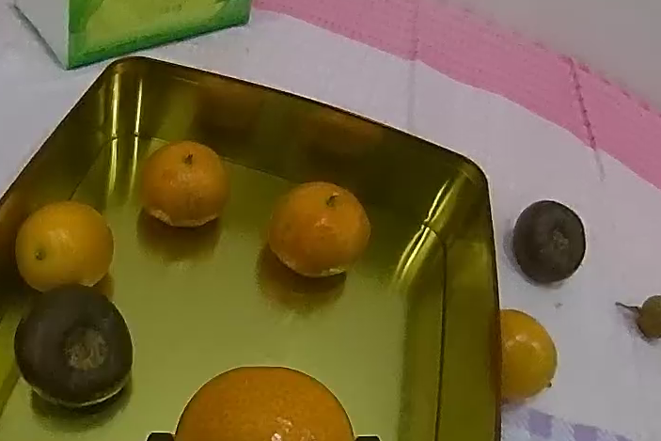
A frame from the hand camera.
To slide the dark brown round fruit seen at column 72, row 344 away from the centre of the photo, which side of it should I push, right or left?
[1] left
[2] right
2
Imagine wiping the image blank with a sideways stroke beginning at the right border. Does the dark brown round fruit seen at column 72, row 344 vanish ahead of the centre point?
[1] no
[2] yes
1
